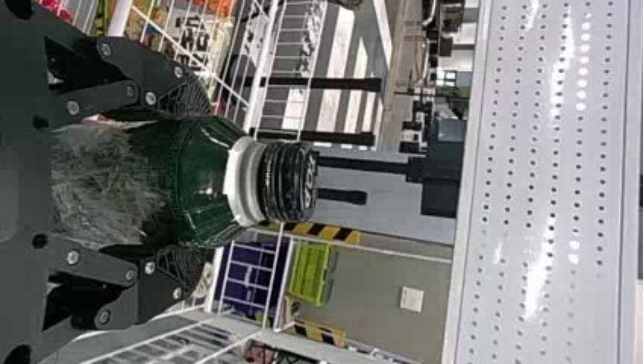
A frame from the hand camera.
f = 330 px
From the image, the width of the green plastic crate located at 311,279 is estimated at 20.5 centimetres.
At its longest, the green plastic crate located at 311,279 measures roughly 31.3 centimetres.
